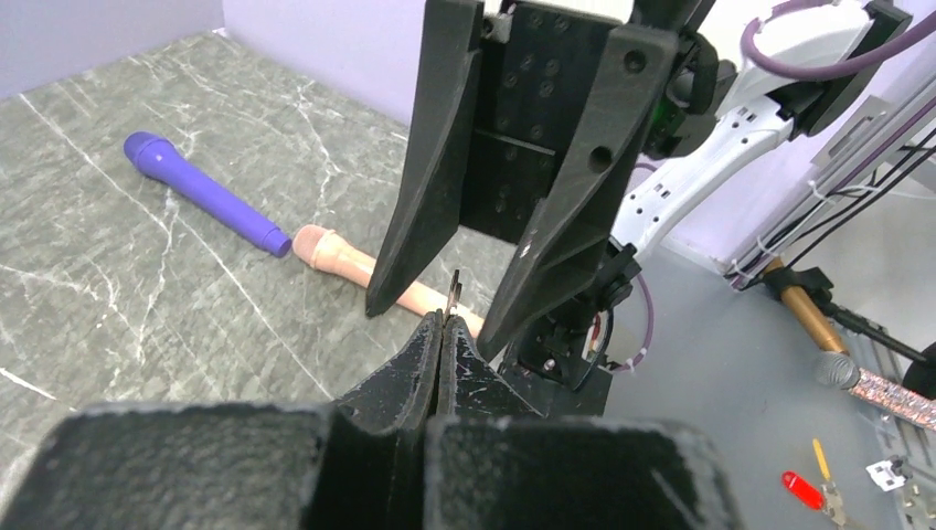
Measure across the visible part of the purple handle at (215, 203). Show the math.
Real span: about 23.5 cm
Edge pixels: (129, 136), (281, 256)
Span in pixels = sqrt((281 - 129)^2 + (256 - 136)^2) = 194 px
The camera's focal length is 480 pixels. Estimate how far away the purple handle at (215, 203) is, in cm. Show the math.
Distance = focal length * real span / span in pixels = 480 * 23.5 / 194 = 58.1 cm
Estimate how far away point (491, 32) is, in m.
0.183
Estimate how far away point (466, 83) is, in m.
0.174
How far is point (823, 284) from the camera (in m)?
0.749
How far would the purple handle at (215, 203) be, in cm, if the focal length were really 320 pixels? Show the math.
Distance = focal length * real span / span in pixels = 320 * 23.5 / 194 = 38.8 cm
